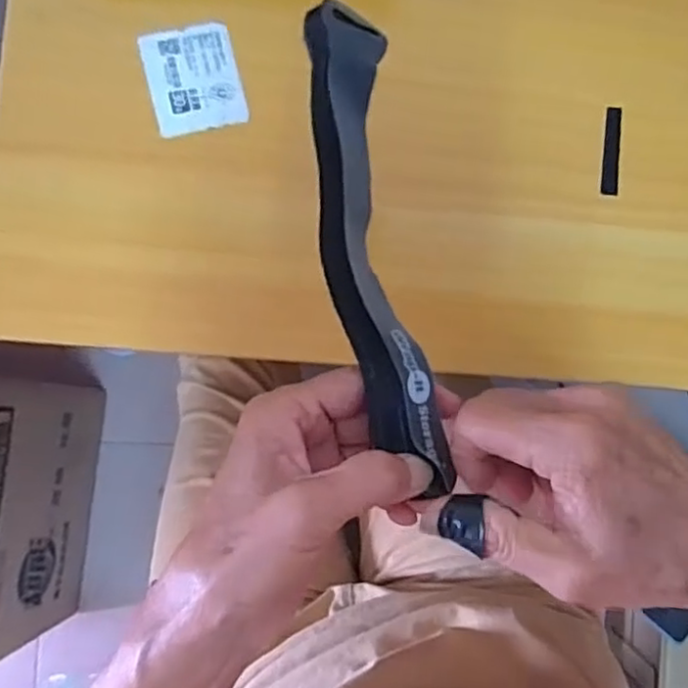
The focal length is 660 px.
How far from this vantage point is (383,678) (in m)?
0.351

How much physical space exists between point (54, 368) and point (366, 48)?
2.066 ft

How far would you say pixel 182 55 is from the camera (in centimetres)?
40.2

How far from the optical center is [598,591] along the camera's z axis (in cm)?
20.9

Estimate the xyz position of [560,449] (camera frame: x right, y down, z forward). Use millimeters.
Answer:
(74, 36, 209)

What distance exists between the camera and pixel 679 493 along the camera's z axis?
8.22 inches

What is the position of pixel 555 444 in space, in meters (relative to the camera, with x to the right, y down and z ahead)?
(0.072, 0.034, 0.211)

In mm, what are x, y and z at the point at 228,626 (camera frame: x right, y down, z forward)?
(-36, 95, 224)

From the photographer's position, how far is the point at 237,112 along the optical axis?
0.398 metres

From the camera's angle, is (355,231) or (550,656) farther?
(550,656)

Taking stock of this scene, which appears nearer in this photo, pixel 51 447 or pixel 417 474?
pixel 417 474

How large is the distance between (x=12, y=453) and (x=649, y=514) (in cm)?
64.8

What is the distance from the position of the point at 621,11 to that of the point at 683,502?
349 mm

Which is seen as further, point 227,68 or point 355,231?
point 227,68

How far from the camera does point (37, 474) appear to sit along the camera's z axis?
75.0 cm

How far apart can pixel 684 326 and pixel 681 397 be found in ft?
1.770

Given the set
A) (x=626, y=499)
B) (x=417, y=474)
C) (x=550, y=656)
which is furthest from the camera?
(x=550, y=656)

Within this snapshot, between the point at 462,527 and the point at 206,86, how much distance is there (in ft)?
0.974

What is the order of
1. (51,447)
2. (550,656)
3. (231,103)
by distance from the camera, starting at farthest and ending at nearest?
(51,447)
(231,103)
(550,656)

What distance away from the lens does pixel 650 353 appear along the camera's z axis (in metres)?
0.373

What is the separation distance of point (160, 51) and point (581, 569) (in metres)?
0.355

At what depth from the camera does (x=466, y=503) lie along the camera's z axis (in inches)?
8.78

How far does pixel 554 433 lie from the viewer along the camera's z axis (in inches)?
8.30
